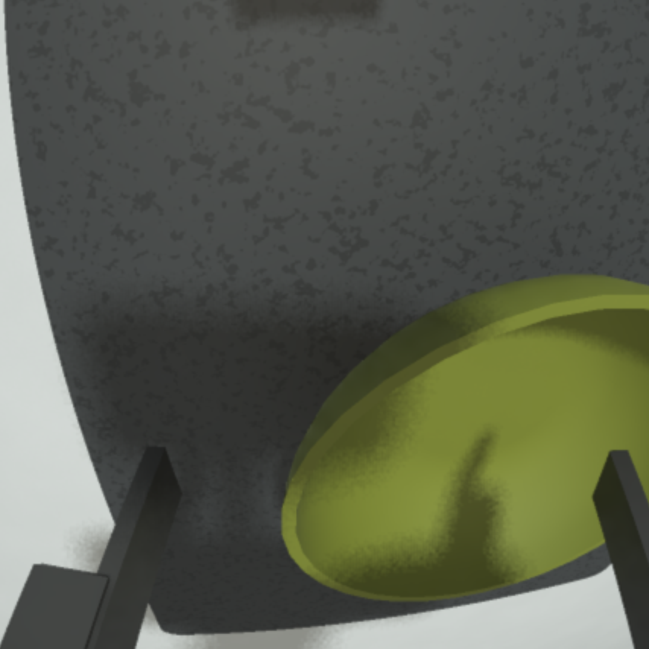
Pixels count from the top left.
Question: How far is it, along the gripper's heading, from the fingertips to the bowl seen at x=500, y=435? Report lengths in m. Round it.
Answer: 0.05 m.

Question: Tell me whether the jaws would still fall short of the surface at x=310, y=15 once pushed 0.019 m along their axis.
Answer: Yes.

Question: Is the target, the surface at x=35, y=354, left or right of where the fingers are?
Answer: Left.

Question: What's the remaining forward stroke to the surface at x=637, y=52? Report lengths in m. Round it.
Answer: 0.04 m.

